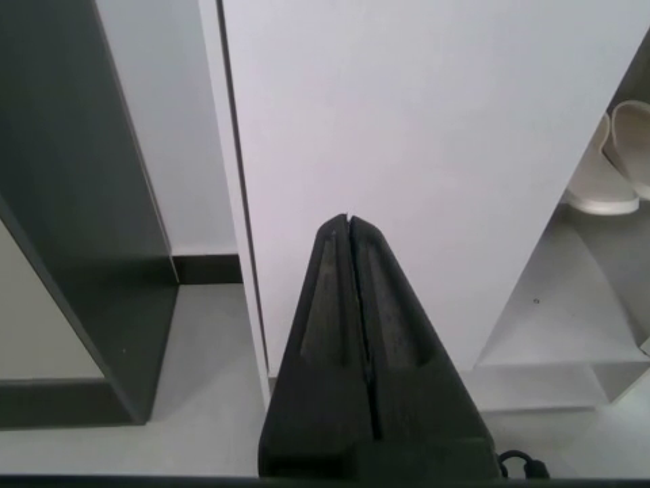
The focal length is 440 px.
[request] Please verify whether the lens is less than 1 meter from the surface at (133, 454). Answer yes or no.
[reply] yes
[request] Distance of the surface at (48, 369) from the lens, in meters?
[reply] The depth is 0.495 meters.
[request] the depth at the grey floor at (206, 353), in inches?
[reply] Close to 27.5 inches.
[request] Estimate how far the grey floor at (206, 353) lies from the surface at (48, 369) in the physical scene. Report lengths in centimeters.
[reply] They're about 24.3 centimeters apart.
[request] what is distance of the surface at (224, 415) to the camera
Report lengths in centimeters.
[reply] It's 63.3 centimeters away.
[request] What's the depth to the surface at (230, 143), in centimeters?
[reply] Somewhere near 30.4 centimeters.
